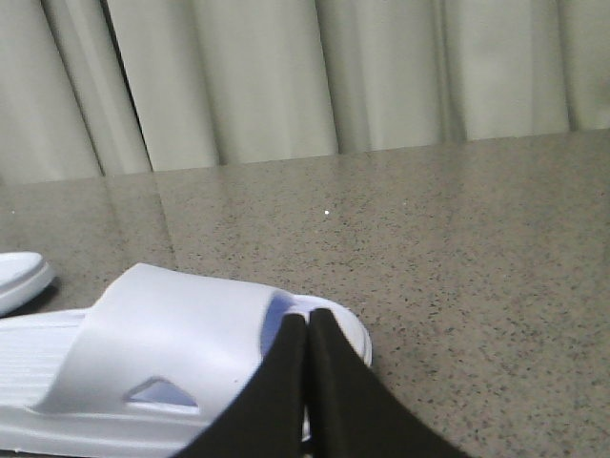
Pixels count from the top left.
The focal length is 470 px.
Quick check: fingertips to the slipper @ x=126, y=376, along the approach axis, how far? Projected onto the approach axis, the distance from the fingertips to the slipper @ x=126, y=376 comes to 6.1 cm.
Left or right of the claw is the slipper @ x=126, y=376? To reach the slipper @ x=126, y=376, the hand has to go left.
